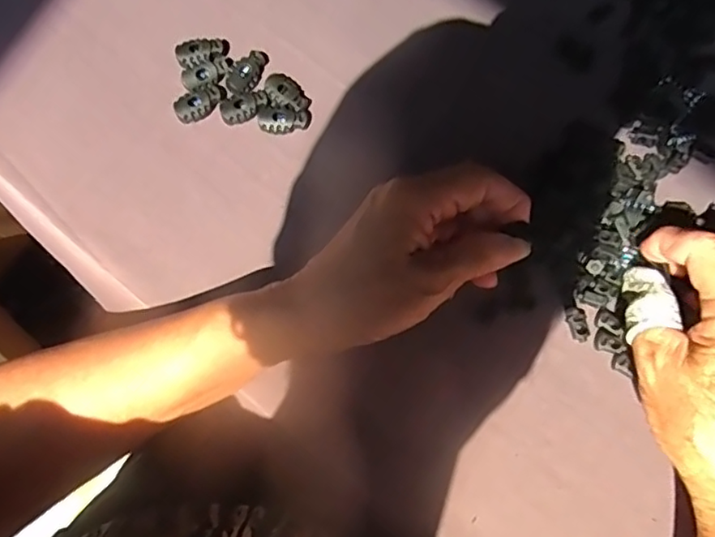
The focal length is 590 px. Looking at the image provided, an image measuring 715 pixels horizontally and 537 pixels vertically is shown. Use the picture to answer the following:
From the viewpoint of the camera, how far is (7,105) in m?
0.350

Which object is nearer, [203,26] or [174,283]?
[174,283]

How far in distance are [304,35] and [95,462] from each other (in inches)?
11.02

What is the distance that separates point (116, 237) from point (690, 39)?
376 millimetres

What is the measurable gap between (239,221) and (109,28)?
0.147 metres

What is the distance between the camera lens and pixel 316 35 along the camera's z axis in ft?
1.244

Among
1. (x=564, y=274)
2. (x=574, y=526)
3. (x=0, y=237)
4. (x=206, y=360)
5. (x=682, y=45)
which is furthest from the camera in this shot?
(x=0, y=237)

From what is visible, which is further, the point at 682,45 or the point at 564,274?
the point at 682,45

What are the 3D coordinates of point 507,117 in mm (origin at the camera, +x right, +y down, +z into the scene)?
(92, -93, 373)

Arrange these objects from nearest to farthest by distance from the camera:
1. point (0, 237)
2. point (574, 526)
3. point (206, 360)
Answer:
point (206, 360) → point (574, 526) → point (0, 237)

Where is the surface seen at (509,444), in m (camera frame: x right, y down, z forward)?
(0.081, 0.095, 0.317)

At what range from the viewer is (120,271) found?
13.02 inches

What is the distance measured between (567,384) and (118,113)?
0.302 meters

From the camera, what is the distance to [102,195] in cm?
34.0

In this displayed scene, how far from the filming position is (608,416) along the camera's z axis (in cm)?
32.5

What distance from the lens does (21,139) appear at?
342 mm

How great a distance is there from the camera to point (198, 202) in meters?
0.344

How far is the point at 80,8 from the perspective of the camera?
1.212 ft

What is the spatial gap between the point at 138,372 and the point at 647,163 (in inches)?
12.37

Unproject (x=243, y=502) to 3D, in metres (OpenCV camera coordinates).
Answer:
(-0.069, 0.142, 0.349)

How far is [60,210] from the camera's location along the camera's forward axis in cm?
33.5

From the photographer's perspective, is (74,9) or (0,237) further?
(0,237)

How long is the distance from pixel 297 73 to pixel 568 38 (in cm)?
17.4
